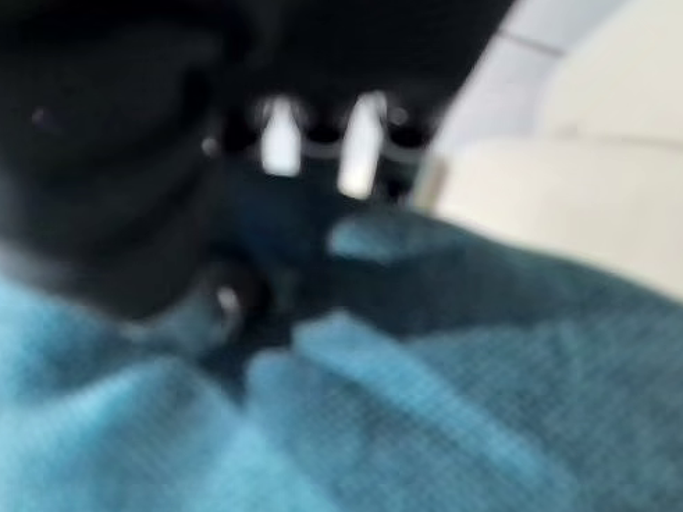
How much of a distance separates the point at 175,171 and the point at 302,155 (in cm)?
6.2

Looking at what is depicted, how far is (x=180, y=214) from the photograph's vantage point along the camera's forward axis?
0.070 m

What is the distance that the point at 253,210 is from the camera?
0.369 feet

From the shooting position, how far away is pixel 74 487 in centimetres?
8.2

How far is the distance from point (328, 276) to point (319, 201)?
0.021 meters

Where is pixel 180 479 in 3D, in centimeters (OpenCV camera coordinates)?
(-3.4, 4.8, 8.7)

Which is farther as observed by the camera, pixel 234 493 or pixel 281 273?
pixel 281 273

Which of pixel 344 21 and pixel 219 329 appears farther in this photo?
pixel 219 329

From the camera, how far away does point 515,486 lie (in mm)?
83

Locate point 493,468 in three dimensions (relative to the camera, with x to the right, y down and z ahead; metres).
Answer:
(0.029, 0.041, 0.084)

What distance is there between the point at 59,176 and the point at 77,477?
6.7cm

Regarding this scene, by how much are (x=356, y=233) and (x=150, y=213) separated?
60mm

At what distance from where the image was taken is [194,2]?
5.2cm

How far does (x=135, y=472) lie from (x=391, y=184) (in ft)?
0.320

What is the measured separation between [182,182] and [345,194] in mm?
64

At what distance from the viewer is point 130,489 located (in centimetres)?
8.4

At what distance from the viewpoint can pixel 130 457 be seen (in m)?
0.087

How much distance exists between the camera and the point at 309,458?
0.282 feet

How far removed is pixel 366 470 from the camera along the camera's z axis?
84mm

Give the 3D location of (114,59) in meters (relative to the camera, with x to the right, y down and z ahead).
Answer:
(-0.025, -0.022, 0.049)
